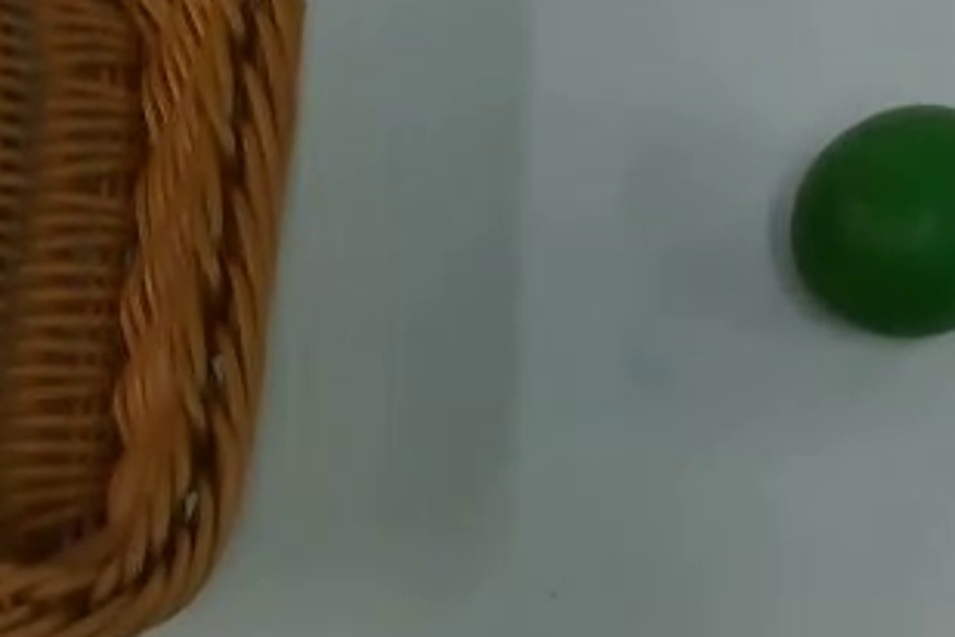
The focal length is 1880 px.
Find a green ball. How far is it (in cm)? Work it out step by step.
Location: (919, 221)
Edge pixels: (914, 106), (914, 338)
Apparent span = 338 − 106 = 232 px
Real span ≈ 4.3 cm
Distance = focal length × real span / apparent span = 1880 × 4.3 / 232 = 34.8 cm
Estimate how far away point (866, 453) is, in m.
0.369
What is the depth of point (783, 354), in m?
0.376
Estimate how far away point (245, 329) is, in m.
0.315
